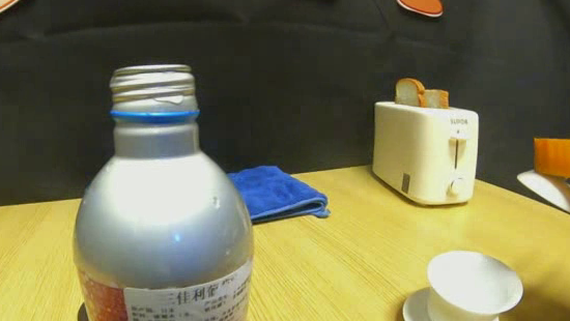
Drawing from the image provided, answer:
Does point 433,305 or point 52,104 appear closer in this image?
point 433,305

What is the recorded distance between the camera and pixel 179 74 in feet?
0.283

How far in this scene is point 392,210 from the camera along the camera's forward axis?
483mm

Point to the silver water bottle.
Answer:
(164, 253)

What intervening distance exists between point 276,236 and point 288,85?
1.026 feet

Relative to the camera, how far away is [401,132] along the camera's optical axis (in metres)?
0.540

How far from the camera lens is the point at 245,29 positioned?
0.492 metres

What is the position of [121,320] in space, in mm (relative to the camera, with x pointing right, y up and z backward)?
(-44, -54, -78)

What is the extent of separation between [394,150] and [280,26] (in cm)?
30.3

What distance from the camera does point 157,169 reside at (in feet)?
0.271

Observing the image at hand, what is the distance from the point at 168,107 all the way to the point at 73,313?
23.4 centimetres

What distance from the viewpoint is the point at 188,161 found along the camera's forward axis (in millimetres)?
88

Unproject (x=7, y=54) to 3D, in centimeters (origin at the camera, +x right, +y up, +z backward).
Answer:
(-37.9, 19.4, -33.3)

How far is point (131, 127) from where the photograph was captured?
8.1 centimetres

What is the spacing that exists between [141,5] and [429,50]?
537 mm

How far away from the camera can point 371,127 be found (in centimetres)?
66.0

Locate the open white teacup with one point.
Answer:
(474, 285)

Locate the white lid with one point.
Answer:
[551, 193]

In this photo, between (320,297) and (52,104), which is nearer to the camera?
(320,297)

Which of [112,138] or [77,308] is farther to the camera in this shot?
[112,138]
